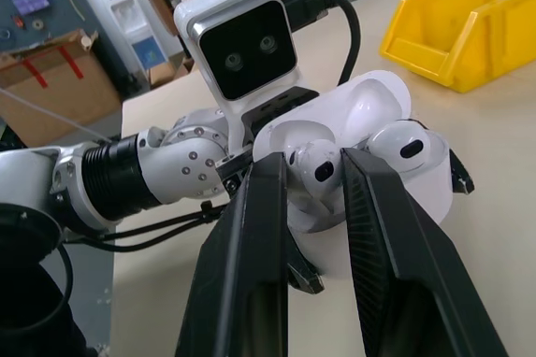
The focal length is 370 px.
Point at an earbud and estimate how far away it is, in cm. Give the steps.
Location: (402, 143)
Endpoints: (383, 127), (420, 164)
Size in pixels = √((420 - 383)² + (164 - 127)²) = 52 px
Physical size ≈ 1.5 cm
Depth = focal length · physical size / size in pixels = 370 · 1.5 / 52 = 10.7 cm
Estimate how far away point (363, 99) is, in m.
0.117
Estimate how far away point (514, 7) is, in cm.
32.7
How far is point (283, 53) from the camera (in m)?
0.175
